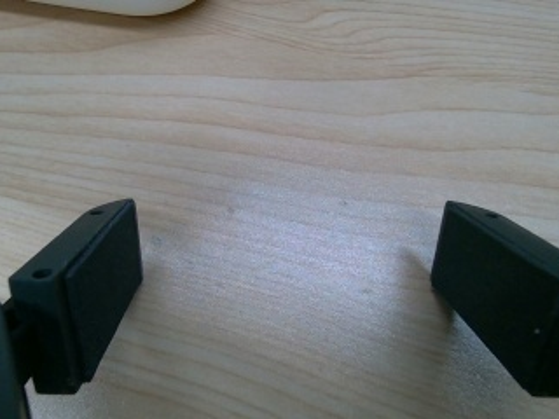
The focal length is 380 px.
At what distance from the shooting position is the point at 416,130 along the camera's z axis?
12.8 centimetres

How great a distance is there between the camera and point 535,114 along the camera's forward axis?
13.4cm

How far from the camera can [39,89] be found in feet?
0.418

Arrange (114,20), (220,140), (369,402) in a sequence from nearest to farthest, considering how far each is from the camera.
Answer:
(369,402) → (220,140) → (114,20)

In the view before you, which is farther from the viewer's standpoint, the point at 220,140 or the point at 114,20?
the point at 114,20

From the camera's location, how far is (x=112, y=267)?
0.243 feet

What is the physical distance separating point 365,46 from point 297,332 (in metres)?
0.109

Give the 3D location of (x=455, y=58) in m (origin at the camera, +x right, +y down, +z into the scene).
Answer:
(0.065, -0.056, 0.145)

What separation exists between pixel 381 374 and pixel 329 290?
0.023 meters

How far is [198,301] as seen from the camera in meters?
0.098

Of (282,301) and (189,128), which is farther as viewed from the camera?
(189,128)

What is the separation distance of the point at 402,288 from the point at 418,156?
4.4 centimetres

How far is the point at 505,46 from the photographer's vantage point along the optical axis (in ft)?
0.489

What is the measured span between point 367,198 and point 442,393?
2.12 inches

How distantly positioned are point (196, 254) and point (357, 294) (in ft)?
0.146

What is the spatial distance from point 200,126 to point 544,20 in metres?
0.144

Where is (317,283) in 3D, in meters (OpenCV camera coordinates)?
(0.010, 0.020, 0.102)

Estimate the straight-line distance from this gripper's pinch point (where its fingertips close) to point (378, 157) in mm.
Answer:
38

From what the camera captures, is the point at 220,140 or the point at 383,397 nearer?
the point at 383,397

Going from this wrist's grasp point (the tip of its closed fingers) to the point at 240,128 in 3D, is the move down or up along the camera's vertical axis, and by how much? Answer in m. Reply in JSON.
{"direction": "up", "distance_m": 0.033}

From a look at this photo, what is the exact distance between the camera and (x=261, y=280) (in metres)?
0.101

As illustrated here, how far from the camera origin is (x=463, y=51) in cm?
14.7

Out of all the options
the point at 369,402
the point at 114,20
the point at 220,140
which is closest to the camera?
the point at 369,402

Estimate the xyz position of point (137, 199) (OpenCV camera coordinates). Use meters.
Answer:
(-0.042, -0.003, 0.110)

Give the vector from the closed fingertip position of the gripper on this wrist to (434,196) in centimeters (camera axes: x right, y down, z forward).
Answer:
(4.4, -1.0, 0.4)

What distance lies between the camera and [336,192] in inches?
4.53

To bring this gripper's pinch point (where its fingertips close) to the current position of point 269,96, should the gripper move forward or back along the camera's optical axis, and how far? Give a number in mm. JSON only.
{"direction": "forward", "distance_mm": 18}
